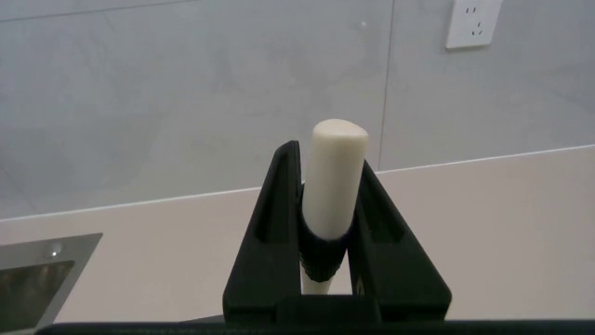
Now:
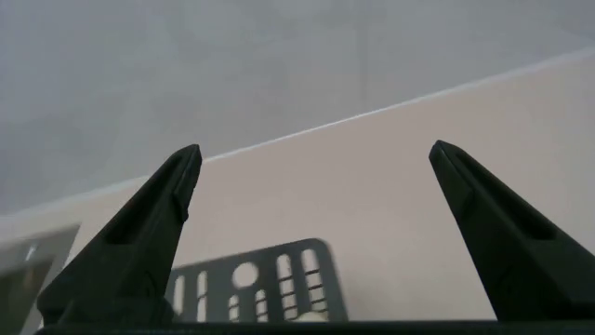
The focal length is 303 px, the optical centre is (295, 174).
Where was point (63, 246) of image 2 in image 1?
[85, 251]
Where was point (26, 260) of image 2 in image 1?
[50, 258]
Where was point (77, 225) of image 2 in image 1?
[99, 235]
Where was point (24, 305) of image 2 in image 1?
[42, 303]
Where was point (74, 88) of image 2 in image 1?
[124, 115]
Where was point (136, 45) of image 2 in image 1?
[184, 86]
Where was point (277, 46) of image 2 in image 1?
[306, 102]
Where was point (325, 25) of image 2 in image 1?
[352, 91]
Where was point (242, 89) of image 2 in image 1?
[268, 135]
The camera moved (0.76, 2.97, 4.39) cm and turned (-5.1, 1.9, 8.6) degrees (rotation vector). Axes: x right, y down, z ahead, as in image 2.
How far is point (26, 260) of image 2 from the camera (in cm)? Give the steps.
Match in image 1: (50, 258)
Lens distortion: small
Without the rotation = (50, 258) rotated by (5.1, -1.9, -8.6) degrees = (53, 268)
Parallax in x = 53 - 26 = 27 px
Pixels from centre = 53 - 295 = -242 px
Depth = (focal length * move right - pixels from centre * move ahead) / parallax = (303 * 0.76 - (-242) * 4.39) / 27 = (230.28 - (-1062.38)) / 27 = 1292.66 / 27 = 47.9 cm
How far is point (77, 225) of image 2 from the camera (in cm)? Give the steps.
Match in image 1: (99, 235)
Lens distortion: small
Without the rotation = (99, 235) rotated by (5.1, -1.9, -8.6) degrees = (98, 238)
Parallax in x = 98 - 77 = 21 px
Pixels from centre = 98 - 295 = -197 px
Depth = (focal length * move right - pixels from centre * move ahead) / parallax = (303 * 0.76 - (-197) * 4.39) / 21 = (230.28 - (-864.83)) / 21 = 1095.11 / 21 = 52.1 cm
